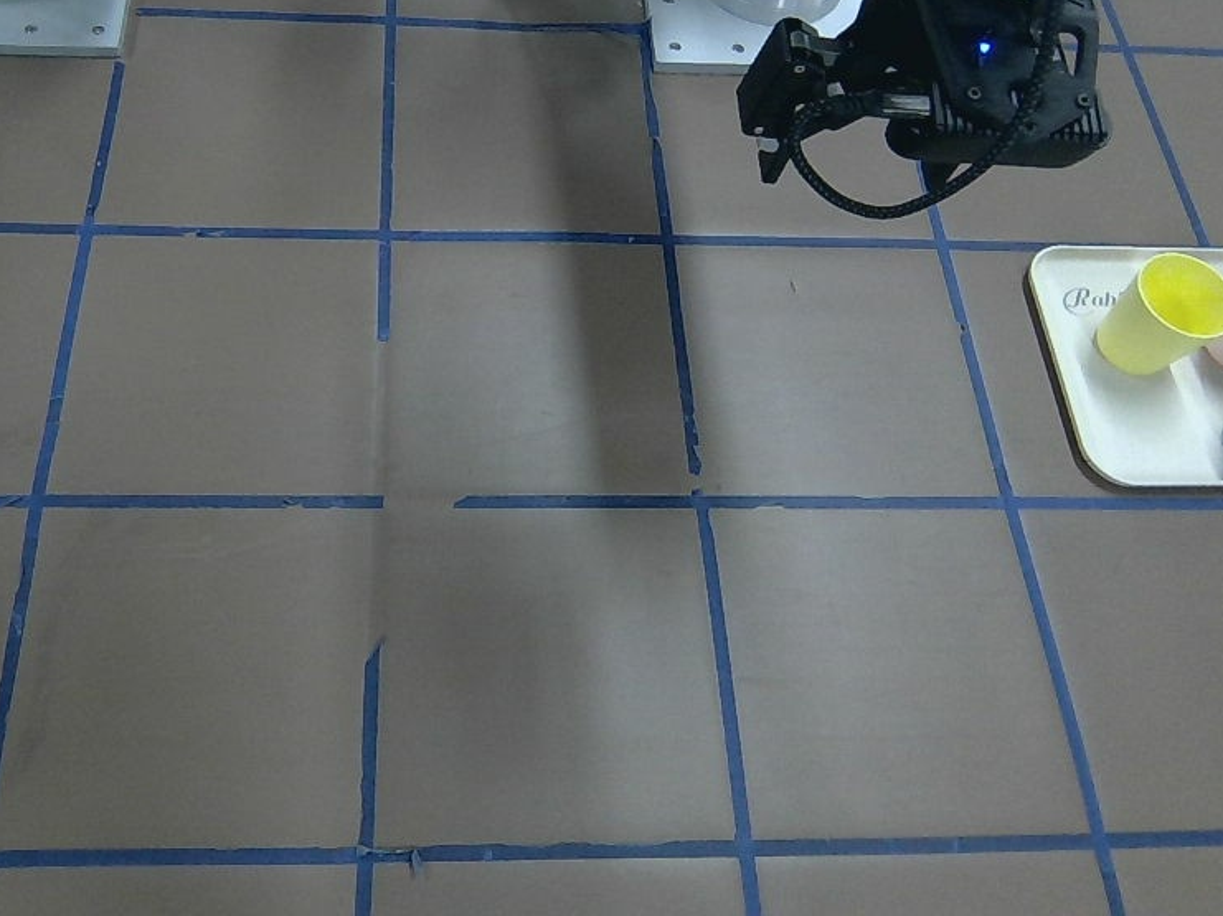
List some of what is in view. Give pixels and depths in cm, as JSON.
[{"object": "cream plastic tray", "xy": [1159, 428], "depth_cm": 91.0}, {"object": "yellow cup", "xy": [1177, 302], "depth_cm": 92.2}]
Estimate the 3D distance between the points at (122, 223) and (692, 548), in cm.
53.3
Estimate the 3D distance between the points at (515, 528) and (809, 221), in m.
0.39
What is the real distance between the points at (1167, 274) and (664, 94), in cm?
43.8
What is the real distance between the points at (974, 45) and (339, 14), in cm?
71.9
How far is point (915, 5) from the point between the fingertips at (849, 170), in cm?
14.9
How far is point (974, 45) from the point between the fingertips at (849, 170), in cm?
15.4
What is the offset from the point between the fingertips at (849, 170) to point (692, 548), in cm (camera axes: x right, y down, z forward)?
-4.6, 24.8, 21.1
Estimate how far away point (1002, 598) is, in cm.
83.8
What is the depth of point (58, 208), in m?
0.97
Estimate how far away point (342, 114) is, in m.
1.03
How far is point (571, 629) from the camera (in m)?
0.81
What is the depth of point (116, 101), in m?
1.03
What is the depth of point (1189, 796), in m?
0.77
